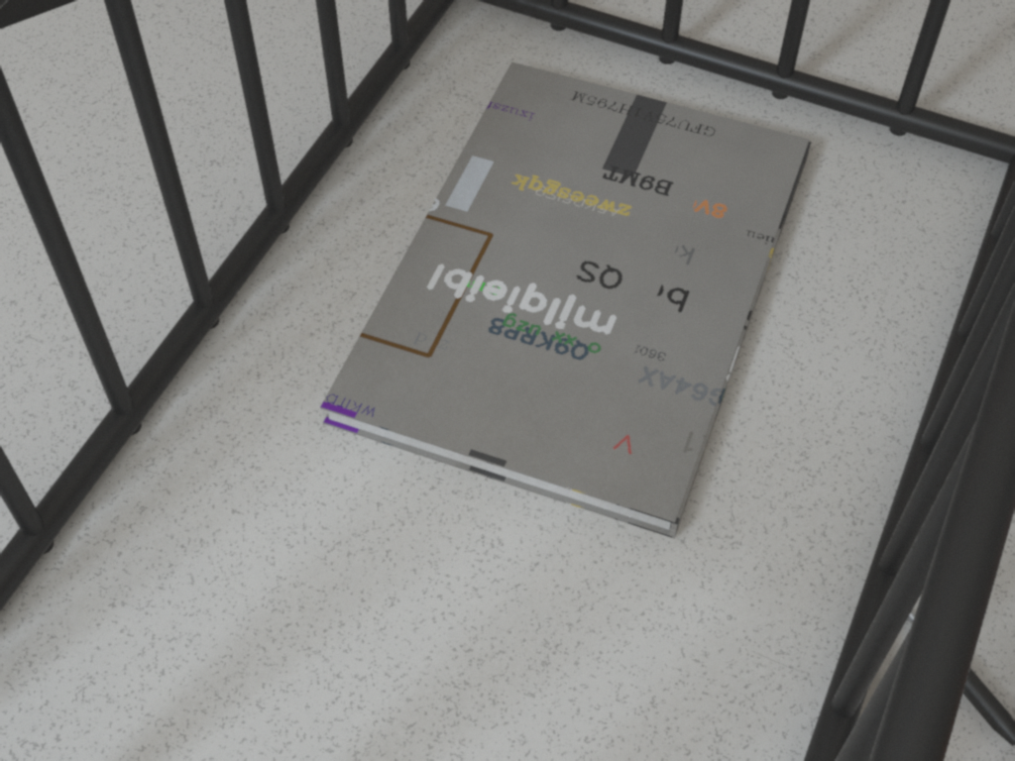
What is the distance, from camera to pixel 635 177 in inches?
20.37

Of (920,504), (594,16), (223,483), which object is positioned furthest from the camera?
(594,16)

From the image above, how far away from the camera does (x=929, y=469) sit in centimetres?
37.1

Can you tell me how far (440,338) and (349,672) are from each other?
0.122 metres

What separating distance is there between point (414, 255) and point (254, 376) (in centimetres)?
7.3

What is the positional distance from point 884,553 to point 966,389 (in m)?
0.089

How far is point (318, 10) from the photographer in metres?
0.486

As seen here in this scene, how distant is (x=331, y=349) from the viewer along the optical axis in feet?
1.584

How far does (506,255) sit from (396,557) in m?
0.124

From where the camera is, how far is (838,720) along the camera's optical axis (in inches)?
15.39

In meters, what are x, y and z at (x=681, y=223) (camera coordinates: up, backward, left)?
(0.058, -0.504, -0.065)

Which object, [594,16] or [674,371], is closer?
[674,371]

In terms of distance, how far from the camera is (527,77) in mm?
549

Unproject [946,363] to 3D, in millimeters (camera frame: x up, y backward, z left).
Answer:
(6, -467, -151)

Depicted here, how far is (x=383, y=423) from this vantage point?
17.80 inches

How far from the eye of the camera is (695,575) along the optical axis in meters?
0.432

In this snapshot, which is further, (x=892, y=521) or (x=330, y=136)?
(x=330, y=136)

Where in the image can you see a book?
(576,296)
